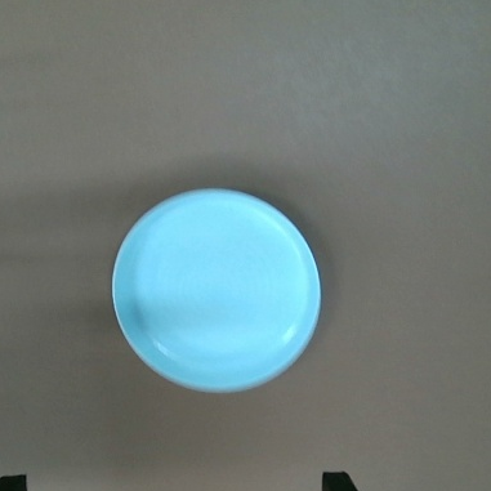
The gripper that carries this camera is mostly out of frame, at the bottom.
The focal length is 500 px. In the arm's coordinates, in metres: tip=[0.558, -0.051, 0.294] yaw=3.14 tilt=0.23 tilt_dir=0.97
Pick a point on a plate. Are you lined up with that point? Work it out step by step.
Plate: pixel (217, 291)
Spot straight below the gripper: (235, 268)
Error right in the picture ≈ -0.017 m
Error up in the picture ≈ -0.023 m
Picture right, in the arm's axes = (cos(yaw), sin(yaw)) = (cos(3.14), sin(3.14)) = (-1.000, 0.002)
Picture up, in the arm's axes = (-sin(yaw), cos(yaw)) = (-0.002, -1.000)
Move = error right · picture right + error up · picture up = -0.017 · (-1.000, 0.002) + (-0.023) · (-0.002, -1.000) = (0.017, 0.023) m
Goal = tip + move = (0.558, -0.051) + (0.017, 0.023) = (0.575, -0.028) m
Distance to move = √(0.017² + 0.023²) = 0.029 m
Lined up (within 0.02 m)? 0.029 ≥ 0.02, so no
